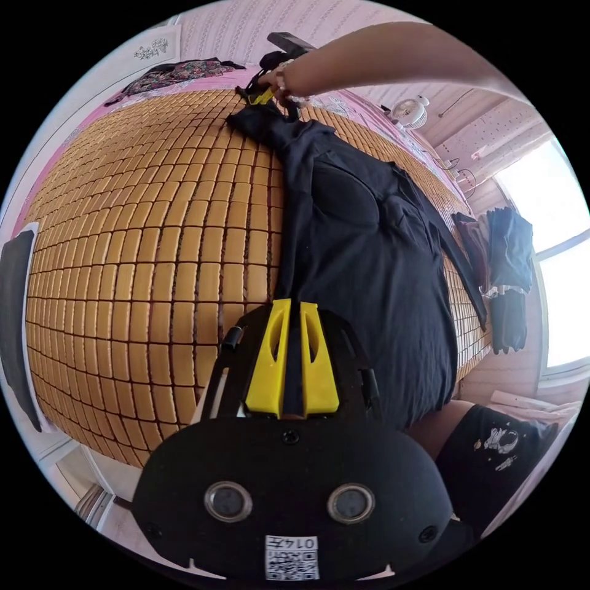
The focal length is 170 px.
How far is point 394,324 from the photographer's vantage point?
0.694ft

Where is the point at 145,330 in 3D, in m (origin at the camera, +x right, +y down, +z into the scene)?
(-0.143, 0.028, 0.123)

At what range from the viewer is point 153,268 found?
0.134m

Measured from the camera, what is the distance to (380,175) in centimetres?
29.1

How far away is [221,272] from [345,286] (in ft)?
0.449

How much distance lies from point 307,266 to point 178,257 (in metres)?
0.135

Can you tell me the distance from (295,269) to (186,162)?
22.1cm

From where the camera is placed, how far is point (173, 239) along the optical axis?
14.4 centimetres

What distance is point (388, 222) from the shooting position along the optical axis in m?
0.245

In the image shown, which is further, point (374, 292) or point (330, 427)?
point (374, 292)

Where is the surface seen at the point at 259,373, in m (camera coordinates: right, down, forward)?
(-0.017, 0.032, 0.072)

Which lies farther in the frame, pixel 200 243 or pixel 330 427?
pixel 200 243

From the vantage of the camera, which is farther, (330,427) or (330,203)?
(330,203)

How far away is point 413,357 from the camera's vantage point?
8.44 inches

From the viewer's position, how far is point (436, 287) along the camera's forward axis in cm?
27.1

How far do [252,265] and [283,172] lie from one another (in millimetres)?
149

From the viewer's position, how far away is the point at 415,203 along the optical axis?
1.025ft

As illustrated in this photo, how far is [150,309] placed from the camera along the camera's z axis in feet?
0.422

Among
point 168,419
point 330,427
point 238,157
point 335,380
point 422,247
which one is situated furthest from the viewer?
point 422,247

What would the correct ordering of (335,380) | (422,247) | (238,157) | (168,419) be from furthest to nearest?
(422,247)
(238,157)
(168,419)
(335,380)

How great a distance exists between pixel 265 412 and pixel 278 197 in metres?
0.223

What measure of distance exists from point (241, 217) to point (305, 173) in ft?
0.381

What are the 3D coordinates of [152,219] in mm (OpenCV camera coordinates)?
(-160, -90, 137)
